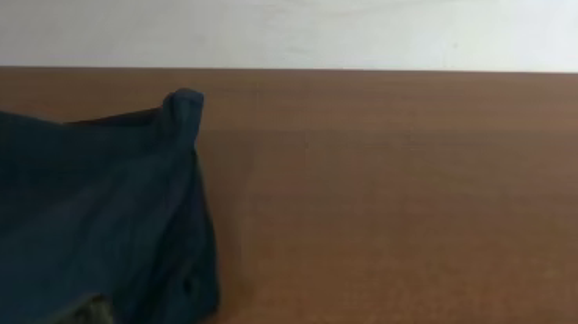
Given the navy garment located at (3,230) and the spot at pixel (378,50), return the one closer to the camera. the navy garment located at (3,230)
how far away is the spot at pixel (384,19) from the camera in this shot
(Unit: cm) roughly 57.6 cm
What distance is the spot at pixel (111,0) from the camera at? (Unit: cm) roughly 59.7 cm
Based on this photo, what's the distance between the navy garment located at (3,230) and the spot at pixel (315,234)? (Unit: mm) roughly 187 mm
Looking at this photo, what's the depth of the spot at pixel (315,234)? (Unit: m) roughly 0.371 m
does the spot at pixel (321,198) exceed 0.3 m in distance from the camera yes
